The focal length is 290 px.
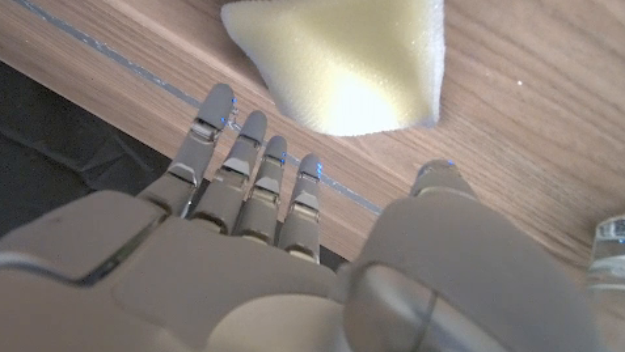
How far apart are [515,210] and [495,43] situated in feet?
0.43

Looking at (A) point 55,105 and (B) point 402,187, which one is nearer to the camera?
(B) point 402,187

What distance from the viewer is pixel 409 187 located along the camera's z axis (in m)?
0.24

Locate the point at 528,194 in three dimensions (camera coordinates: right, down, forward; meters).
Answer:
(0.130, 0.010, 0.197)

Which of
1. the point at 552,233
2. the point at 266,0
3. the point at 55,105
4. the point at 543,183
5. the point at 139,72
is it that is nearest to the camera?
the point at 266,0

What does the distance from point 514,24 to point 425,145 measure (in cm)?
8.4

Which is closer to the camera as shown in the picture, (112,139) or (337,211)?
(337,211)

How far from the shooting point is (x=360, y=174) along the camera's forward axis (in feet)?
0.85

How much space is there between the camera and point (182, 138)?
371mm

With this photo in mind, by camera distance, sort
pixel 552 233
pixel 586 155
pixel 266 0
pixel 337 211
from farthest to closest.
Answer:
1. pixel 337 211
2. pixel 552 233
3. pixel 586 155
4. pixel 266 0

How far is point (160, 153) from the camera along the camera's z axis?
469mm

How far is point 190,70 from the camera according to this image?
224 mm

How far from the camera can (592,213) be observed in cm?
19.0

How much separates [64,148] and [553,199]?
0.60 m

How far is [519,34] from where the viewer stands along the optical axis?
0.12 meters

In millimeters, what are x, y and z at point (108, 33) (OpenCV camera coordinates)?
(-173, -111, 224)

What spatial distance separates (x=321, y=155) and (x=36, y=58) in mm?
400

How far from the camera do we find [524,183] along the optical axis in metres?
0.19

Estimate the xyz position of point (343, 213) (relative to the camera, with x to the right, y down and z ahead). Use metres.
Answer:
(0.035, 0.042, 0.360)

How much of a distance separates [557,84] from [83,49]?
0.36 metres

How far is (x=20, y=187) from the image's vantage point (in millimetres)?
397

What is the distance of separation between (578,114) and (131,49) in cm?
29.2

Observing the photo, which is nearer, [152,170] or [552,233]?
[552,233]
